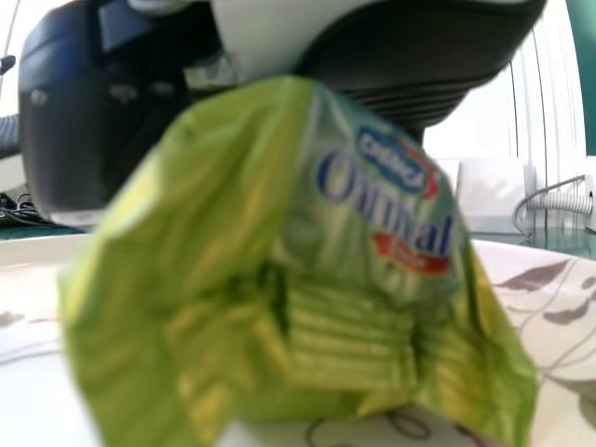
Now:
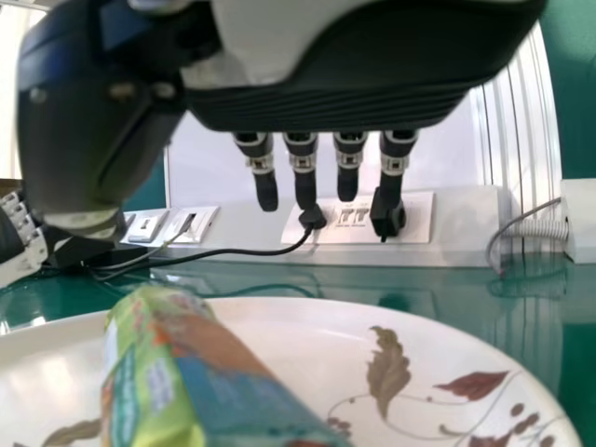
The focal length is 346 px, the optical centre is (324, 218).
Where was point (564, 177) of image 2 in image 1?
[588, 155]
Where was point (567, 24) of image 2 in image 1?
[593, 10]
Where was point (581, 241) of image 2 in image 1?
out of view
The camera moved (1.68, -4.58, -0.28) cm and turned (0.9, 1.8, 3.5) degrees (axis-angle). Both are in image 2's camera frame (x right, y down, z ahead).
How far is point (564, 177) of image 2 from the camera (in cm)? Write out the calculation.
Match in image 1: (588, 155)
Lens distortion: too large to triangulate
Depth by eye ≈ 40.3 cm
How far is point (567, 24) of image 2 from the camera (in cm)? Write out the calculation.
Match in image 1: (593, 10)
Lens distortion: too large to triangulate
Depth by eye ≈ 37.4 cm
